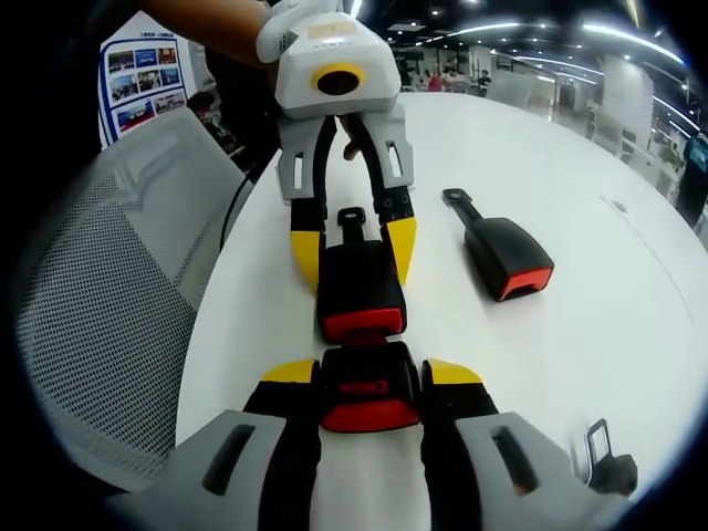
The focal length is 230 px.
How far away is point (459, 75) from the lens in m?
3.53

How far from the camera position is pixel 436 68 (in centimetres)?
372.7

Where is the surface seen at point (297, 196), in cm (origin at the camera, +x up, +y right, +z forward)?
(4.4, -4.5, 15.3)

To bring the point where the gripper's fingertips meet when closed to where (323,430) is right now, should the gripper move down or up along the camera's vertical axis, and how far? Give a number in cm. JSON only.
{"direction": "down", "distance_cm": 3.2}

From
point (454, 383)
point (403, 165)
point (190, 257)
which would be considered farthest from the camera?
point (190, 257)

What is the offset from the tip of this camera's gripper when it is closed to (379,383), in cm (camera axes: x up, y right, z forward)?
(0.7, 0.4, -3.2)

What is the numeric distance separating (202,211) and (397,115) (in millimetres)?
315

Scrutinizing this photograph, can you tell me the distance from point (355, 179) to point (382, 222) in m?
0.17

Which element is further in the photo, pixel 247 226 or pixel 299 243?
pixel 247 226

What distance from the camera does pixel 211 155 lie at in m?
0.28

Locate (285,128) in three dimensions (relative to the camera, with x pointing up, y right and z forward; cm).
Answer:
(9.4, -5.4, 14.2)

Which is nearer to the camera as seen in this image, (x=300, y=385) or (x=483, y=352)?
(x=300, y=385)

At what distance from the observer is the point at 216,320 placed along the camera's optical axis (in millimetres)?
165

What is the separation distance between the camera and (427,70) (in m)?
3.81

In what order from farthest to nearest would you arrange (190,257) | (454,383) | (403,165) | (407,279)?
1. (190,257)
2. (407,279)
3. (403,165)
4. (454,383)

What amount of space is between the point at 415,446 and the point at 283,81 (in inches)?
8.50

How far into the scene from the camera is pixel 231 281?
196mm

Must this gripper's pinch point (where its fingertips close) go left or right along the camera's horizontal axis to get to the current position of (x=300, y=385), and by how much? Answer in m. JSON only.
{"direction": "left", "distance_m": 0.029}

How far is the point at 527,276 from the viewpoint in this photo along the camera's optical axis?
0.13 metres

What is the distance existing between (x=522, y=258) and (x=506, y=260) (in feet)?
0.05

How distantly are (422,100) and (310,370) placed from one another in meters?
1.20

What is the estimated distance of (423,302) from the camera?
158mm

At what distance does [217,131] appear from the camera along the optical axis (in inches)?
46.45

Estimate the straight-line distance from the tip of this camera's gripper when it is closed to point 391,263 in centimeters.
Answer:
7.0

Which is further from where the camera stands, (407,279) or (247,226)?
(247,226)

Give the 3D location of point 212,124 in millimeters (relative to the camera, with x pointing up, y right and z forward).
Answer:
(908, -990, 1126)

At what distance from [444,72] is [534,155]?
17.567 ft
